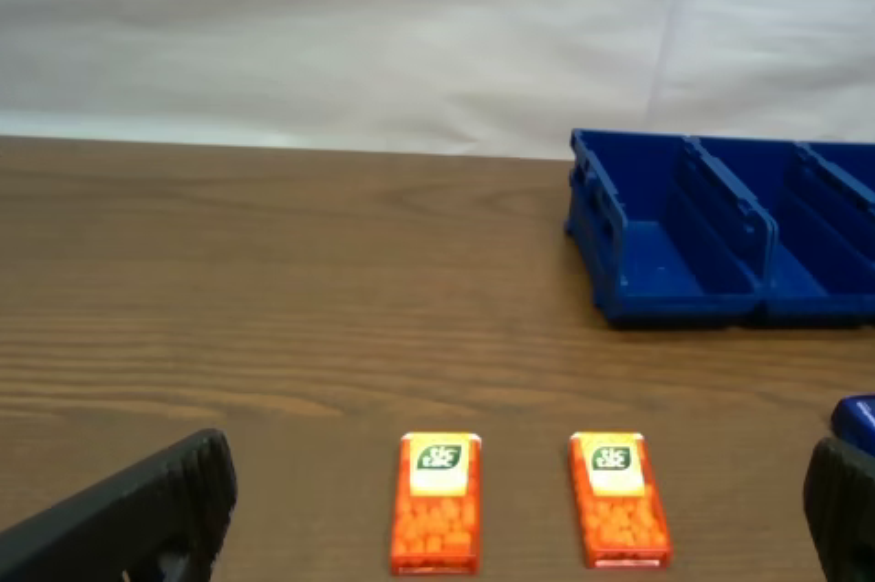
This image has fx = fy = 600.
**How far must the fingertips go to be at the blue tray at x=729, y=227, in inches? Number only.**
13.8

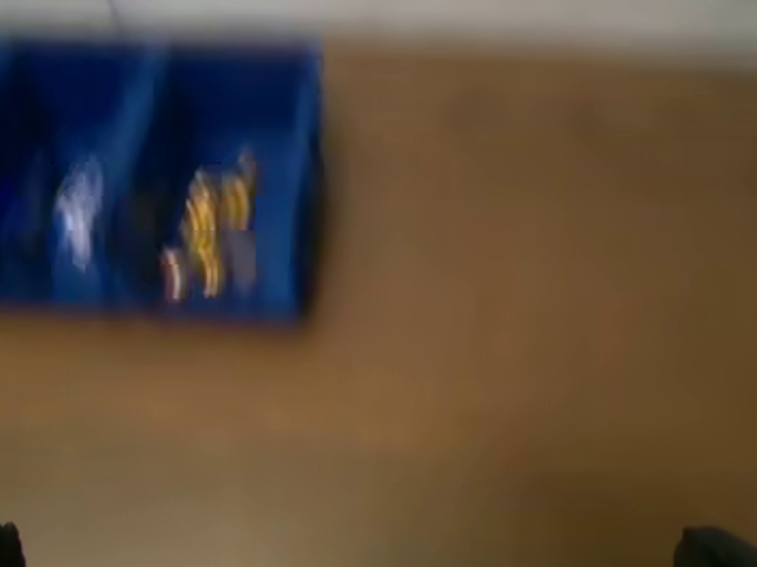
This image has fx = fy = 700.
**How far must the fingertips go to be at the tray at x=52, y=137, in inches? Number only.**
17.5

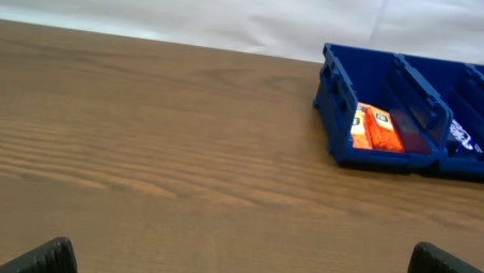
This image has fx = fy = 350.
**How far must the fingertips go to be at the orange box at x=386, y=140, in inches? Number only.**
13.3

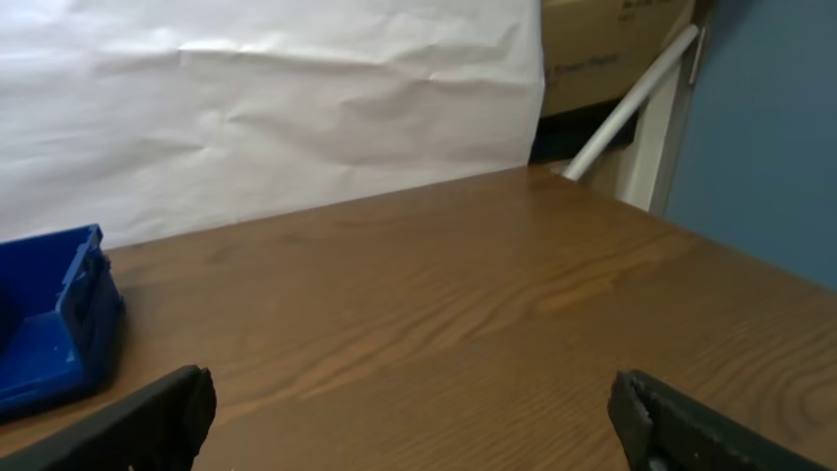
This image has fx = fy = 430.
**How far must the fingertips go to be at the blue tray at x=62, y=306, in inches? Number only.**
12.5

